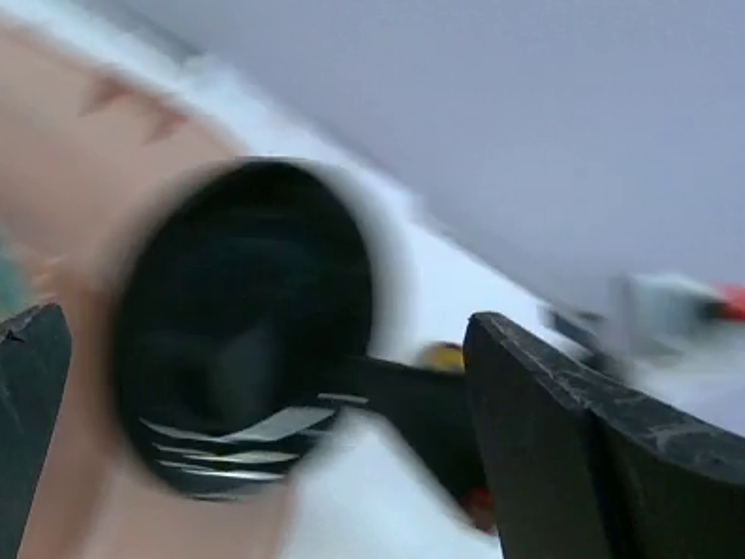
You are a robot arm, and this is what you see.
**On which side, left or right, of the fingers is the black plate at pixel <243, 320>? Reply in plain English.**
In this image, the black plate at pixel <243, 320> sits on the gripper's left.

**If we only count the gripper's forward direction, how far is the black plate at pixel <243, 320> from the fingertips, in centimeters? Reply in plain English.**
Measured along the approach axis, the fingertips are short of the black plate at pixel <243, 320> by 9.8 cm.

